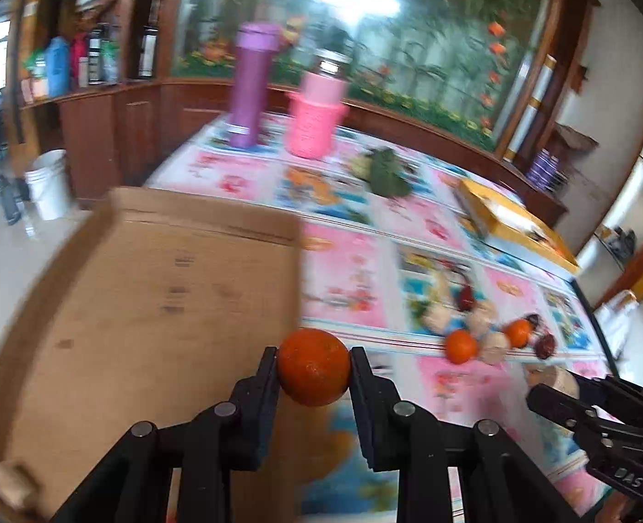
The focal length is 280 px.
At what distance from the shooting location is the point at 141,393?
0.138m

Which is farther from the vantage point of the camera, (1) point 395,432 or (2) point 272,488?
(2) point 272,488

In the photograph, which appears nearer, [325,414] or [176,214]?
[325,414]

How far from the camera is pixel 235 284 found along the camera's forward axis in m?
0.225

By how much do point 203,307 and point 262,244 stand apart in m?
0.092

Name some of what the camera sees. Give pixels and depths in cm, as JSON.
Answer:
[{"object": "orange", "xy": [313, 366], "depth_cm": 10.0}]

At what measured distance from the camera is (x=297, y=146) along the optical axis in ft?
1.452

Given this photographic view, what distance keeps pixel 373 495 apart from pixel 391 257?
9.45 inches

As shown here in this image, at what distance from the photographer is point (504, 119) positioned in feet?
3.872

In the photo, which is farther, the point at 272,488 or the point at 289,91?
the point at 289,91

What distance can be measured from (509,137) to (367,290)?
1.543 metres

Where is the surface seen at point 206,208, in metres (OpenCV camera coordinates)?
(-0.111, -0.053, 0.253)

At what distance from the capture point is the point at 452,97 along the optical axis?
117.7cm

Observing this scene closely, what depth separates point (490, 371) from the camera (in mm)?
225

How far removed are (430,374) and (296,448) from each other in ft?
0.415

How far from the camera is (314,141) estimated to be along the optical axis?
1.422ft

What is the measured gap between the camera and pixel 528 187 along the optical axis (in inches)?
48.29

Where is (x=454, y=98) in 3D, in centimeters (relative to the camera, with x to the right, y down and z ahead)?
(69.5, -86.5, 117.8)
